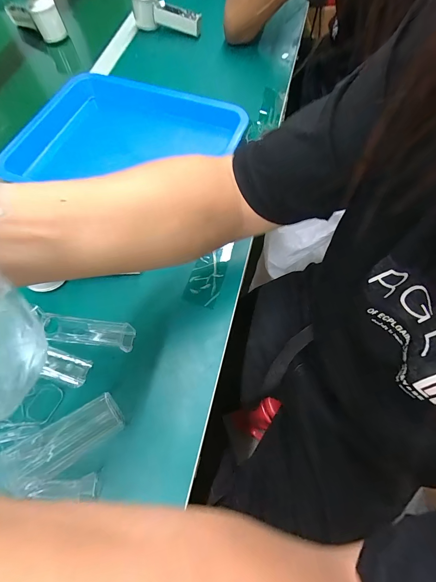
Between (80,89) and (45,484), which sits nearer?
(45,484)

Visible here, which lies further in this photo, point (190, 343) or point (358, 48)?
point (358, 48)

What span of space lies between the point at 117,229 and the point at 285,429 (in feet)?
1.29

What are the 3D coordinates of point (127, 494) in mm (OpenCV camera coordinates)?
(-88, 198, 288)

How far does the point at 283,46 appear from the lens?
579 mm

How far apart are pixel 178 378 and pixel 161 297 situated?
0.335 feet

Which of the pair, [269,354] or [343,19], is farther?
[343,19]

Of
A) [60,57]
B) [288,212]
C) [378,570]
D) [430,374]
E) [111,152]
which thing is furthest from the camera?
[60,57]

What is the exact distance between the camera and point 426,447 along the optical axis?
37.0 centimetres

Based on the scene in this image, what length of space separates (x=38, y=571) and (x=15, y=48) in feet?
3.31

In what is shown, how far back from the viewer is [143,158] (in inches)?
22.90

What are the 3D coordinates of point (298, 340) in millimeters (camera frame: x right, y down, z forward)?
(125, 76, 447)

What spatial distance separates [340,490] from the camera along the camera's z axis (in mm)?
374

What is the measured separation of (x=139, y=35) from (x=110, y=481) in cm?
78.8

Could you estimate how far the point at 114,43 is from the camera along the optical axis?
62.3 cm

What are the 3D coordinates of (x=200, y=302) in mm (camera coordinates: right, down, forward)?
(-22, 14, 370)

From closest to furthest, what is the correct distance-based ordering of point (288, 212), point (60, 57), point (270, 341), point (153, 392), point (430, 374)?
point (430, 374)
point (288, 212)
point (153, 392)
point (270, 341)
point (60, 57)

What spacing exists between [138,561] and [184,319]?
0.26 meters

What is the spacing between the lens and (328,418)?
43.2cm

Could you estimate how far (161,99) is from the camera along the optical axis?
489 mm

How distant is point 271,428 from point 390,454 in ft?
0.56

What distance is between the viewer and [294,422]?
44.2 centimetres

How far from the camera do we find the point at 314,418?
43.7 cm
